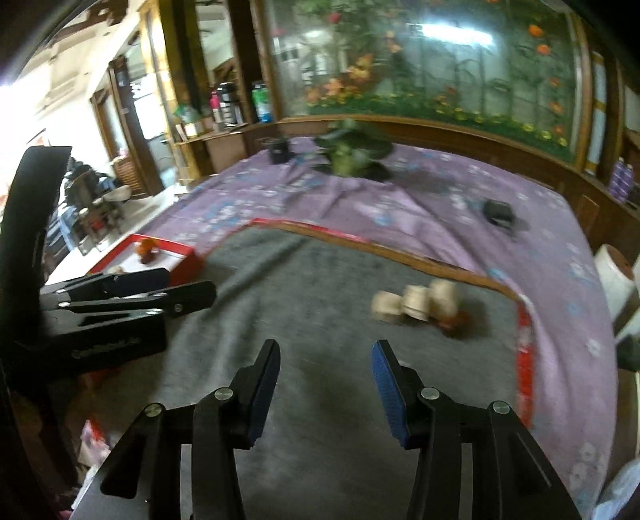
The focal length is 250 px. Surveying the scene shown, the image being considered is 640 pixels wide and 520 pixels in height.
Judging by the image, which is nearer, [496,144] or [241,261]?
[241,261]

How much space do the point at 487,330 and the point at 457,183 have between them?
1.134 feet

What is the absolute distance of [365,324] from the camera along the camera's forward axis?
21.9cm

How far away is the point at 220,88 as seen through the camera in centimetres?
136.6

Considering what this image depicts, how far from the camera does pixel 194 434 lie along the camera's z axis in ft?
0.177

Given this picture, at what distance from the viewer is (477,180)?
0.419m

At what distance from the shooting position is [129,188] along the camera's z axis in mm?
2283

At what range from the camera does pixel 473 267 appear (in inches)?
9.51

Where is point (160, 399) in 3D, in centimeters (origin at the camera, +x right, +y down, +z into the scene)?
(-15.3, 10.8, 17.9)

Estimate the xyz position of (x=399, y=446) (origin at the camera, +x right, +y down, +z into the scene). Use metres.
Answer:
(0.055, 0.115, 0.141)

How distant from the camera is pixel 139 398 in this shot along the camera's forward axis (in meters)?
0.177

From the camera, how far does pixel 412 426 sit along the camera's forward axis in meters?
0.065

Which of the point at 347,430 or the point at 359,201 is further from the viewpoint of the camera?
the point at 359,201

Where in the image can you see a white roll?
(614, 280)

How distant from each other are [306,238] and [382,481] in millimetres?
272

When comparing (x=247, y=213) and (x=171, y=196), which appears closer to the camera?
(x=247, y=213)

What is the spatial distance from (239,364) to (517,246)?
37.8 cm

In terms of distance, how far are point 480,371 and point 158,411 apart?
217 millimetres
